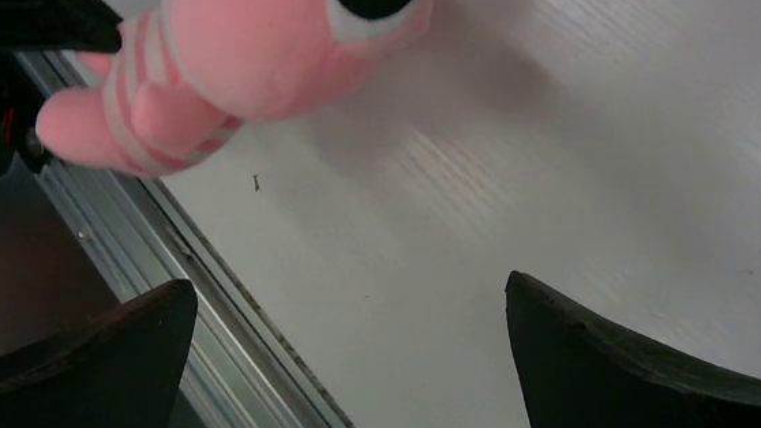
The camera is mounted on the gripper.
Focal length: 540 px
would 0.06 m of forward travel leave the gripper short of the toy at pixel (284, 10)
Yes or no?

Yes

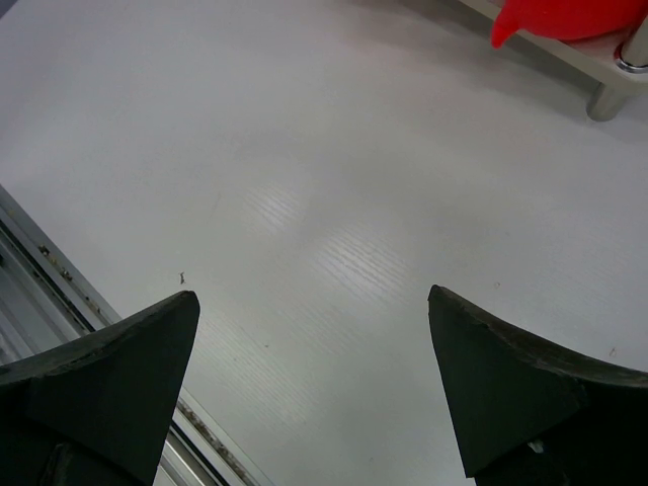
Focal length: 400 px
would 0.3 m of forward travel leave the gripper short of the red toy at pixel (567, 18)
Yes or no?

No

